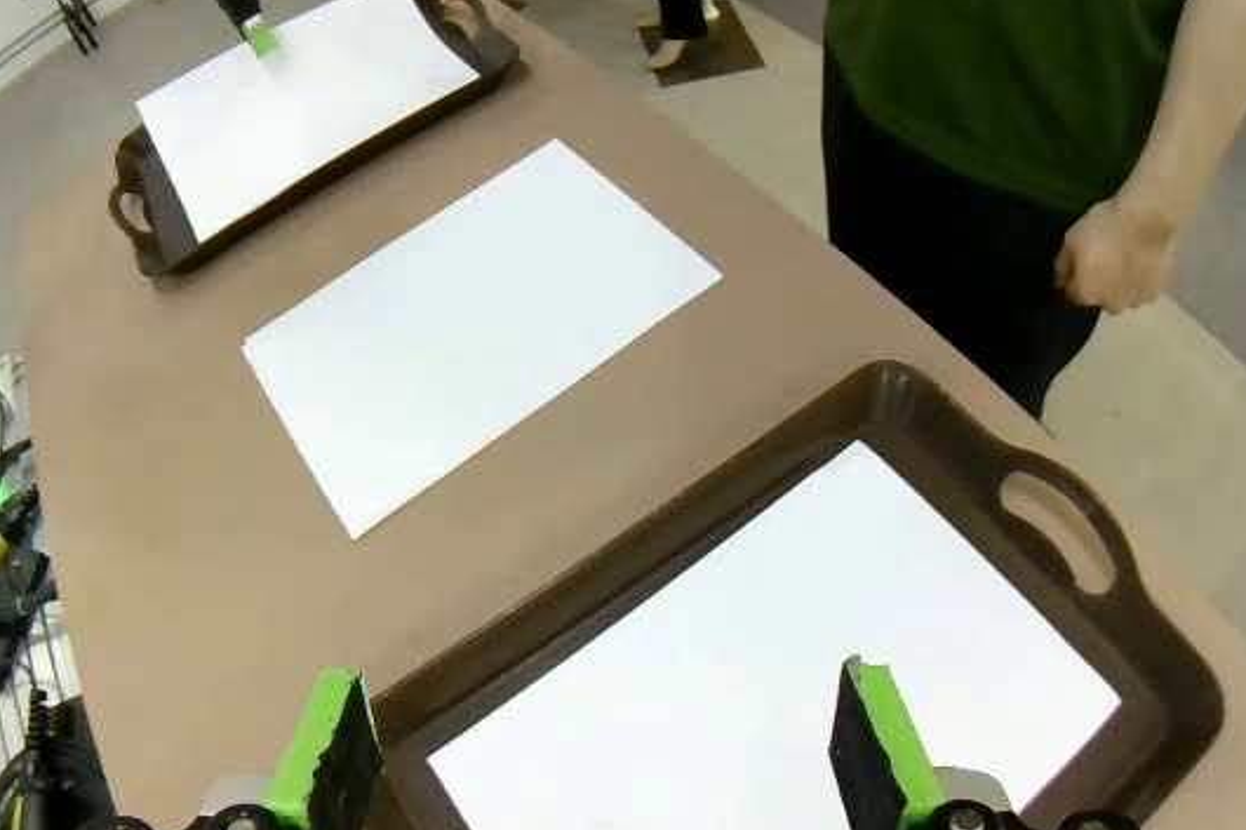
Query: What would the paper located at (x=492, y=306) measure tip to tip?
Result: Roughly 30 centimeters
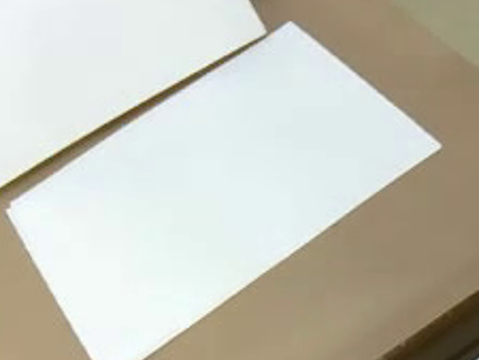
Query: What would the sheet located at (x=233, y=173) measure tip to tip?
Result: Roughly 29 centimeters
